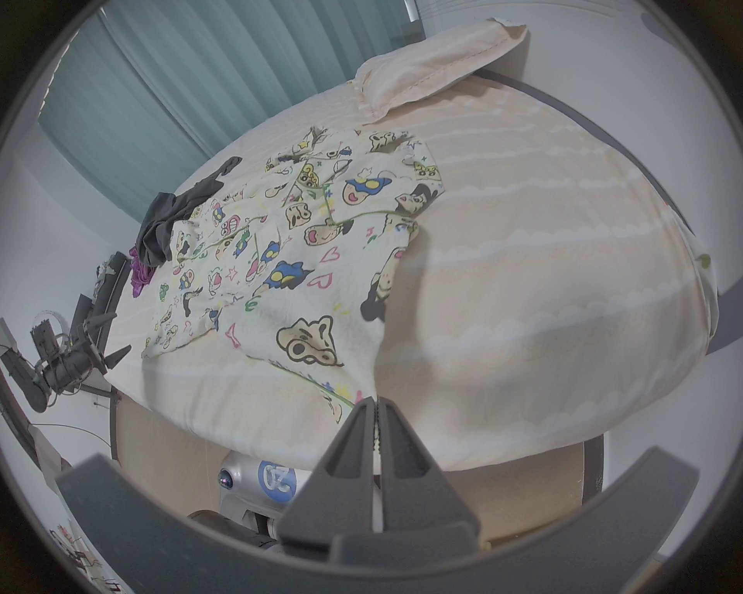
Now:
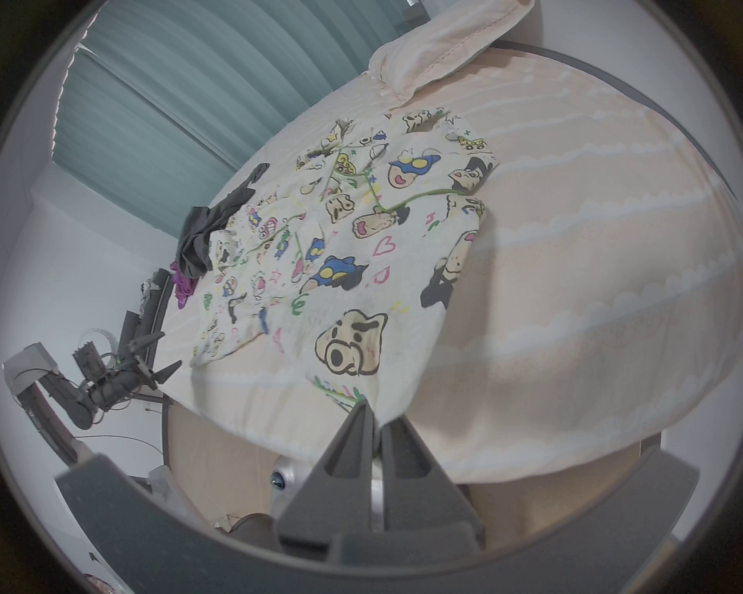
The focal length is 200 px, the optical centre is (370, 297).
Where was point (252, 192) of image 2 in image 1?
[220, 185]
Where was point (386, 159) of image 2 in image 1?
[346, 175]
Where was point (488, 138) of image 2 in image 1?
[441, 166]
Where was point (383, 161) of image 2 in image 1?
[343, 177]
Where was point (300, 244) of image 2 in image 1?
[257, 245]
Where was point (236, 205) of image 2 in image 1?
[202, 197]
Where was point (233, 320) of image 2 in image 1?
[187, 313]
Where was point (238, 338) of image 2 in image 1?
[191, 331]
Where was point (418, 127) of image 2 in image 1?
[382, 148]
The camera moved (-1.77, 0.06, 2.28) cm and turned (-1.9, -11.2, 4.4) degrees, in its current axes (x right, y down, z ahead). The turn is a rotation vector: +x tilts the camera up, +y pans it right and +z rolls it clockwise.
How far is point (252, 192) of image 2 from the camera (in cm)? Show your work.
Same point in image 1: (220, 185)
Lens distortion: too large to triangulate
Depth ≈ 53.5 cm
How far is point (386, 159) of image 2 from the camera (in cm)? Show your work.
Same point in image 1: (346, 175)
Lens distortion: too large to triangulate
Depth ≈ 22.6 cm
